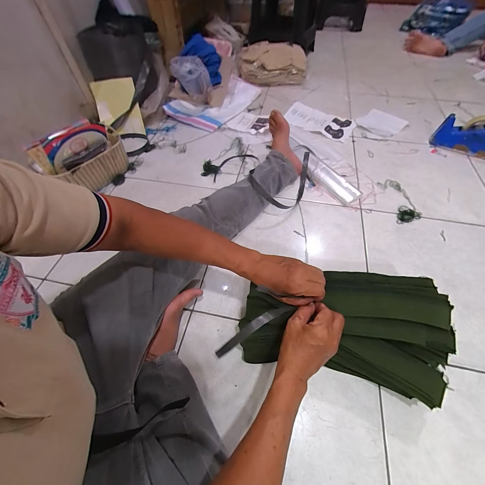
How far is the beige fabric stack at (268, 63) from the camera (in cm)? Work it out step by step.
Edges: (237, 63), (307, 63)
Real span ≈ 36.0 cm
Span in pixels = 307 - 237 = 70 px
Focal length ≈ 230 px
Depth = focal length * real span / span in pixels = 230 * 36.0 / 70 = 118.3 cm
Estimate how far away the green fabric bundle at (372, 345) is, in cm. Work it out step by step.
Edges: (247, 297), (455, 349)
Real span ≈ 40.7 cm
Span in pixels = sqrt((455 - 247)^2 + (349 - 297)^2) = 214 px
Depth = focal length * real span / span in pixels = 230 * 40.7 / 214 = 43.7 cm
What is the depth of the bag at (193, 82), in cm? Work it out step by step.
Edges: (195, 56), (196, 103)
Real span ≈ 20.6 cm
Span in pixels = sqrt((196 - 195)^2 + (103 - 56)^2) = 47 px
Depth = focal length * real span / span in pixels = 230 * 20.6 / 47 = 100.8 cm
